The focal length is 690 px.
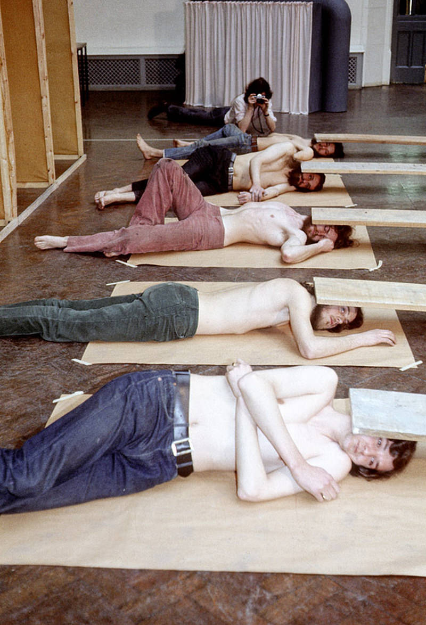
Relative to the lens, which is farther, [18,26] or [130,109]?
[130,109]

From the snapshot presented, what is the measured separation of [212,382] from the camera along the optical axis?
2430 millimetres

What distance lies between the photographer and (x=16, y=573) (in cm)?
205

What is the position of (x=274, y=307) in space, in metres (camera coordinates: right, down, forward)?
(0.29, -0.02, 3.23)

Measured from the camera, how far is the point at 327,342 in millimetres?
3217

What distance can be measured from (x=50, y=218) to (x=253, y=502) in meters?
3.78

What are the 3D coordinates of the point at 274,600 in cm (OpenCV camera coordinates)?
(18, 83, 197)

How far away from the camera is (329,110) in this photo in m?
10.1

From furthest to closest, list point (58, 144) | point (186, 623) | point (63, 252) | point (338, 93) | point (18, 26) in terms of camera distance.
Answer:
point (338, 93), point (58, 144), point (18, 26), point (63, 252), point (186, 623)

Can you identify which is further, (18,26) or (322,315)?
(18,26)

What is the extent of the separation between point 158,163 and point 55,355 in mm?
1908

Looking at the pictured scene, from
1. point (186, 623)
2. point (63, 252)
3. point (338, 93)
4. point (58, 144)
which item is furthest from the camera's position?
point (338, 93)

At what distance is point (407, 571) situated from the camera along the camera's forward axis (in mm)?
2062

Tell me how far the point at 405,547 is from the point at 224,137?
5.34 m

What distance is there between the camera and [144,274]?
4281 millimetres

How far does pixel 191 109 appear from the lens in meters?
9.12

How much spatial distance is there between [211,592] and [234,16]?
948 cm

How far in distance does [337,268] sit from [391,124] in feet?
17.5

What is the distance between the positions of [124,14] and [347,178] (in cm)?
733

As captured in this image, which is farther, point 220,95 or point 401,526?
point 220,95

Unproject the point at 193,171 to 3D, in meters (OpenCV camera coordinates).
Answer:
(-0.16, -1.20, 5.80)

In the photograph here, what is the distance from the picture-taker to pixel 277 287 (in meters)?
3.19

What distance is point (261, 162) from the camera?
570cm
